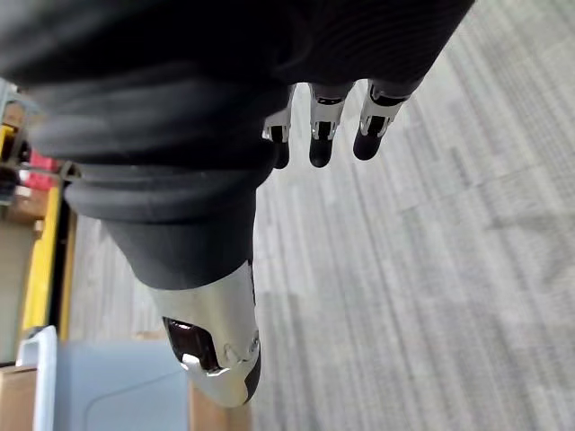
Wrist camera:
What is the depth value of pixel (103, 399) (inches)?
23 in, roughly.
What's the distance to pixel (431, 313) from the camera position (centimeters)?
I'd estimate 55 cm.
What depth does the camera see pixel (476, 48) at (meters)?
0.58 m, roughly.
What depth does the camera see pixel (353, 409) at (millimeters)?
Close to 617 mm.
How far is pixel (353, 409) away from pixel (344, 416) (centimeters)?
Roughly 3 cm.
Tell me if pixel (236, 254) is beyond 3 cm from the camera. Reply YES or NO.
YES.
